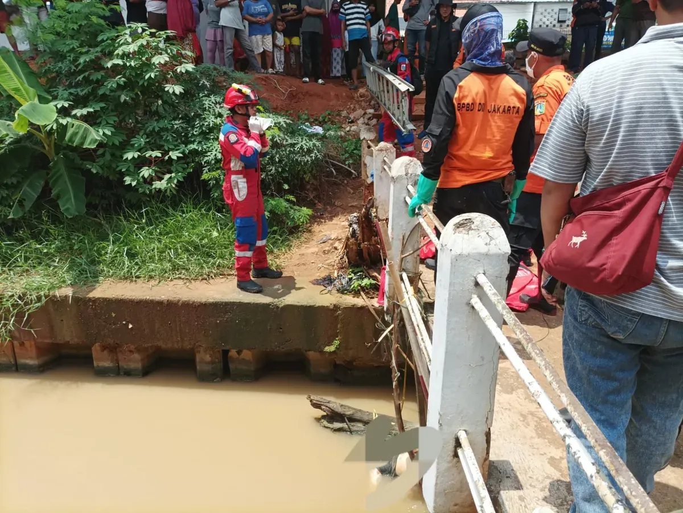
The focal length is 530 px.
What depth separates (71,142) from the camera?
5258 millimetres

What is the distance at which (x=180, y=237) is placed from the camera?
5.58 m

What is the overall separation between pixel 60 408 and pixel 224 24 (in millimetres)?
6432

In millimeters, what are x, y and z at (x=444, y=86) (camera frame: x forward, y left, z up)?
(2902, -568, 936)

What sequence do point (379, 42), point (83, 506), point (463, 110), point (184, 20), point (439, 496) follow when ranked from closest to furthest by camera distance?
point (439, 496) → point (463, 110) → point (83, 506) → point (184, 20) → point (379, 42)

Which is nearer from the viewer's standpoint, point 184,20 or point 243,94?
point 243,94

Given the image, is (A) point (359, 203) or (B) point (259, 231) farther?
(A) point (359, 203)

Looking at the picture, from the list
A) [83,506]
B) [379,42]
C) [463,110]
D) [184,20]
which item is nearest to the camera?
[463,110]

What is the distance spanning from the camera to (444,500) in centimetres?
212

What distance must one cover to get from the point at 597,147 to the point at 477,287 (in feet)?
1.95

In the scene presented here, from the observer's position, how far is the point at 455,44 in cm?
741

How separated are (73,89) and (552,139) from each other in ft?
19.7

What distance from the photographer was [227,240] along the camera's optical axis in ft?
18.4

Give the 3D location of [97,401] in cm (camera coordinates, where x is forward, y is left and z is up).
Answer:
(491, 228, -135)

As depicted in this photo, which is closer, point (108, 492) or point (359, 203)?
point (108, 492)

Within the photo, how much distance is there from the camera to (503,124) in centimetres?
301

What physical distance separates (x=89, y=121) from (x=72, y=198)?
48.7 inches

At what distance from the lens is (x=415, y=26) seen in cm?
863

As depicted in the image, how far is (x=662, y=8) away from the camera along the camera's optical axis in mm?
1423

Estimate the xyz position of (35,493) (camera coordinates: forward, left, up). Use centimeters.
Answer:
(389, 227, -176)

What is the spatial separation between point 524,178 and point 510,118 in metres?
0.47

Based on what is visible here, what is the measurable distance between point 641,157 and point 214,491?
11.8 feet

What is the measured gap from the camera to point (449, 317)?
1851 mm
